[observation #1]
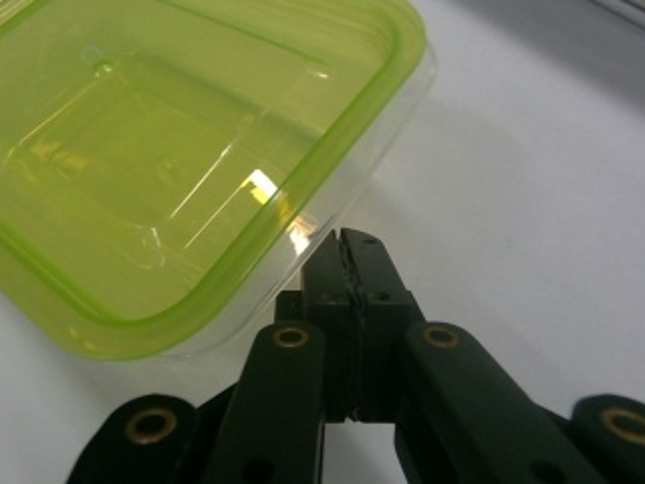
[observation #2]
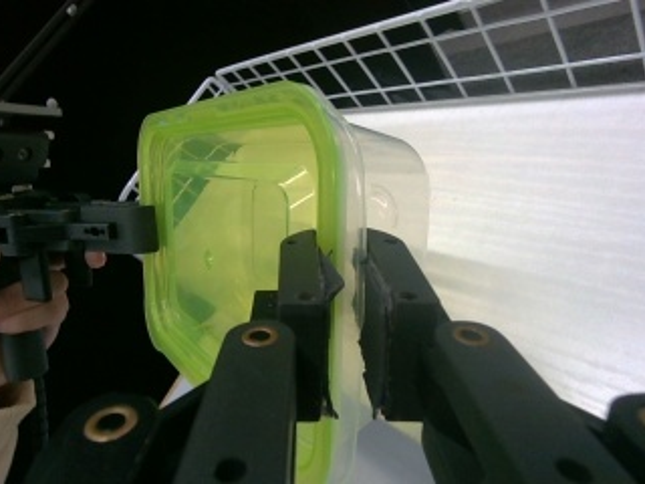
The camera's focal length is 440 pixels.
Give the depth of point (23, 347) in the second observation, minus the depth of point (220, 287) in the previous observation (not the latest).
5.2 inches
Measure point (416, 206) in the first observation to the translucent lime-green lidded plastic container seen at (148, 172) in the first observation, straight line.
~4.0 inches
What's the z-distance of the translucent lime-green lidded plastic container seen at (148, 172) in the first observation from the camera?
~6.5 inches
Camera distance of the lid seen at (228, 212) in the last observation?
~7.8 inches
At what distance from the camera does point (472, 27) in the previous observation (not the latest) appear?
~7.5 inches
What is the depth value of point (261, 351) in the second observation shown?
~2.6 inches
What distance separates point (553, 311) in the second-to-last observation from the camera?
~5.3 inches
